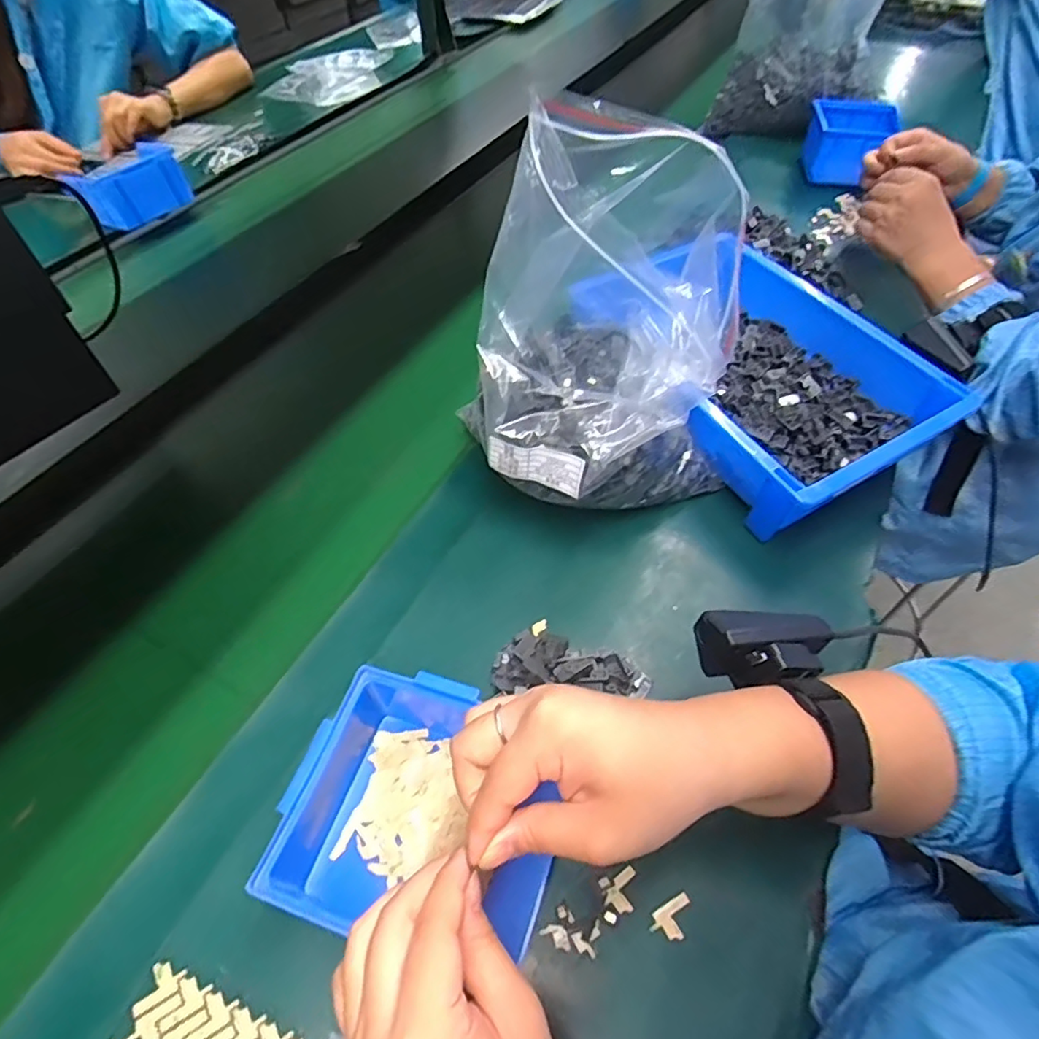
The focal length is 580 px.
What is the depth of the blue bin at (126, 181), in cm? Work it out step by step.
Opposite edges: (58, 179), (194, 201)
Actual size ~ 19.1 cm
Size in pixels = sqrt((194 - 58)**2 + (201 - 179)**2) = 138 px
Depth = focal length * actual size / size in pixels = 580 * 19.1 / 138 = 80.3 cm
